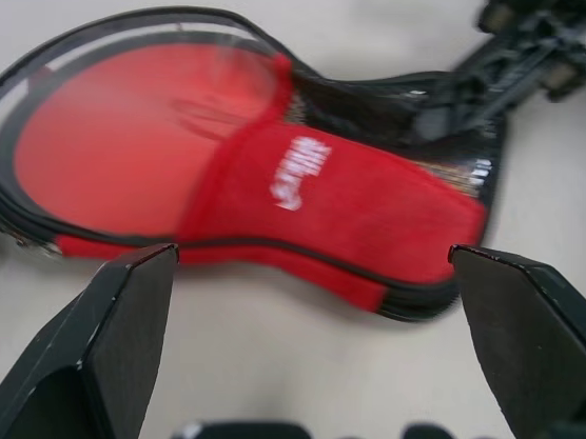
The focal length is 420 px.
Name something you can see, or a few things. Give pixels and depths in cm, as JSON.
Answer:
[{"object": "case", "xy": [292, 184], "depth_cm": 18.6}]

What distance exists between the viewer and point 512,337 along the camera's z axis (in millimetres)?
78

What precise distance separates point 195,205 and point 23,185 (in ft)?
0.267

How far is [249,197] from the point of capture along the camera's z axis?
18.3 cm

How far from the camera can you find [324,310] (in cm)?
17.4

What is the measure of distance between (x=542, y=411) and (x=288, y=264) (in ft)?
0.367

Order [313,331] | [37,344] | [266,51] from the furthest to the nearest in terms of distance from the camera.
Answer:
1. [266,51]
2. [313,331]
3. [37,344]

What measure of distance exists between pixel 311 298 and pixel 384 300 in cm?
3.2

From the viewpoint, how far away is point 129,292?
70mm

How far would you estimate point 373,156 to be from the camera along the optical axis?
0.190 m

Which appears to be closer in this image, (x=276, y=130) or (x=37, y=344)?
(x=37, y=344)

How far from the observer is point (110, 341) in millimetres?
62

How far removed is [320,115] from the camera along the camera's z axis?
0.222m

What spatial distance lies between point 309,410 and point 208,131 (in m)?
0.143

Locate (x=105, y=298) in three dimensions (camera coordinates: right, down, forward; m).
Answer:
(-0.031, 0.013, 0.067)

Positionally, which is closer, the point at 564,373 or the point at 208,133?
the point at 564,373

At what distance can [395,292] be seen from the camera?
0.528 feet

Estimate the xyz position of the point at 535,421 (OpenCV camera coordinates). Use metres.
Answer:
(0.042, 0.035, 0.071)
